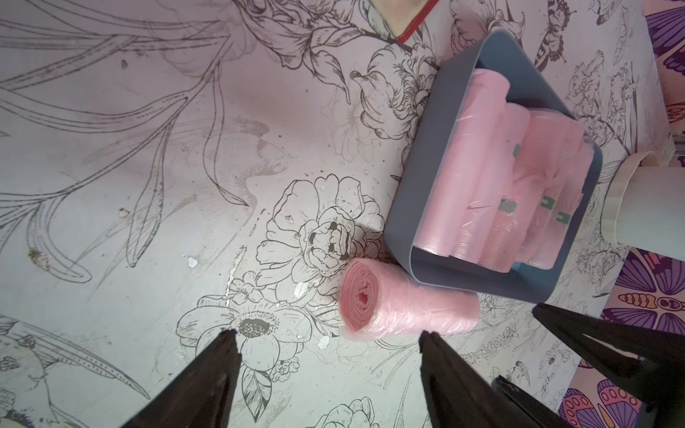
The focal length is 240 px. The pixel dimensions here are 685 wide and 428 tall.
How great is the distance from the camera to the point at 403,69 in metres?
0.190

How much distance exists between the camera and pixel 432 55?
19.9 centimetres

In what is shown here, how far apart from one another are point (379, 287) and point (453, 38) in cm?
20.5

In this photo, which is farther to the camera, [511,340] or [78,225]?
[511,340]

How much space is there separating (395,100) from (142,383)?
0.841ft

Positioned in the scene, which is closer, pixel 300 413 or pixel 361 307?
pixel 361 307

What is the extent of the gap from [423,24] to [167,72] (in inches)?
7.25

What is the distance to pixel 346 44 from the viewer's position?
0.166 meters

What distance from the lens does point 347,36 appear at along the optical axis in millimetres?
165

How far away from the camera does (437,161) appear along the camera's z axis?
6.86 inches

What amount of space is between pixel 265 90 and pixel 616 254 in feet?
2.454

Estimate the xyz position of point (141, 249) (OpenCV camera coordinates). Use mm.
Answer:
(-110, 21, 138)

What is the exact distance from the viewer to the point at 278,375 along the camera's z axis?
7.72 inches

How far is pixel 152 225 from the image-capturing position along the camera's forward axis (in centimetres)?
13.8

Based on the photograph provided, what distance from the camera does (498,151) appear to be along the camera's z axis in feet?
0.624

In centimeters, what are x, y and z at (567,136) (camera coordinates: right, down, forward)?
(21.4, -6.2, 21.7)

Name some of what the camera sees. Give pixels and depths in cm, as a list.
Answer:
- storage box [415, 207]: 18.2 cm

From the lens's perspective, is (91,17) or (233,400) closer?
(91,17)
